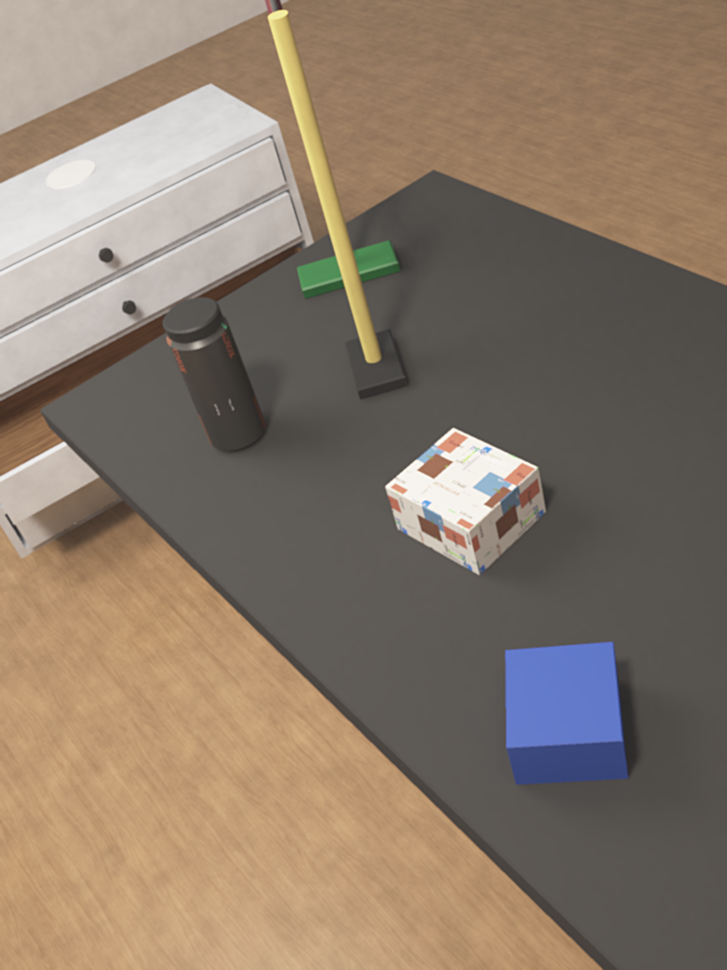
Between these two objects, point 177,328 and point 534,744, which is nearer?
point 534,744

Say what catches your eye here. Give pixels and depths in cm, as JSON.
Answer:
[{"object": "box", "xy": [564, 714], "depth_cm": 79.6}]

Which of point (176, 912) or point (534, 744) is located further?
point (176, 912)

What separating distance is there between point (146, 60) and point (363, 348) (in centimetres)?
346.9

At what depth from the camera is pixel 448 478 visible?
0.985 m

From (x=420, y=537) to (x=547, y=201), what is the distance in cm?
211.3

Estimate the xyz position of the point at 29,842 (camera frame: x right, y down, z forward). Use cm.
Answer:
(-54.2, 58.1, 187.0)

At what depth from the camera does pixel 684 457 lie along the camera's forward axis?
1.017 metres

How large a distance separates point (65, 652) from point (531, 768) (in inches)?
60.03

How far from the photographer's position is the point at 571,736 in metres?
0.782

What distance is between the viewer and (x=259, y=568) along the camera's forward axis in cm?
103.8

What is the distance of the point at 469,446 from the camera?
100.9cm

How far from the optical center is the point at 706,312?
1157mm

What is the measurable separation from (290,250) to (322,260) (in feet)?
3.544

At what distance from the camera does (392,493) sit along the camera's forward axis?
0.995 meters

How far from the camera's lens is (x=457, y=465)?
39.17 inches

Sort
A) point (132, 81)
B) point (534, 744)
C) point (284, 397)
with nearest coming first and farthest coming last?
1. point (534, 744)
2. point (284, 397)
3. point (132, 81)

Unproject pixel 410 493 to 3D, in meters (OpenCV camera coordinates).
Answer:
(0.040, 0.008, 0.983)
